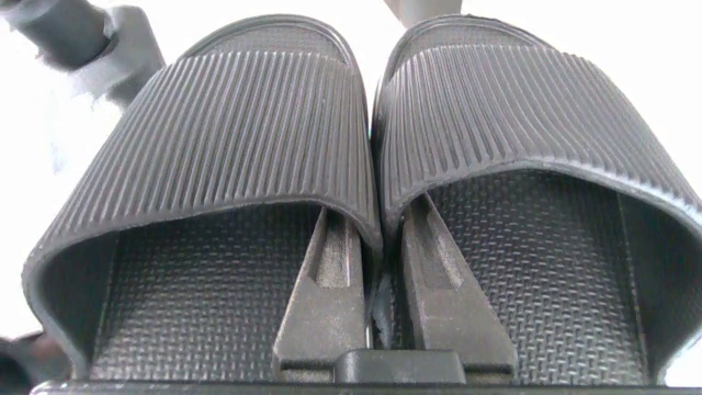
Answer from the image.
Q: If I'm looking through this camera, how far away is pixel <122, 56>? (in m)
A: 0.34 m
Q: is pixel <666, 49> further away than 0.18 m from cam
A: Yes
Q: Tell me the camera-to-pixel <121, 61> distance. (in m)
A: 0.34 m
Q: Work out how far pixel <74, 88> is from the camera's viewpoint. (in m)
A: 0.33 m
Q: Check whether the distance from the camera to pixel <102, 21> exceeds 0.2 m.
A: Yes
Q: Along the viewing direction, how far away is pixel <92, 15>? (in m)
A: 0.32 m
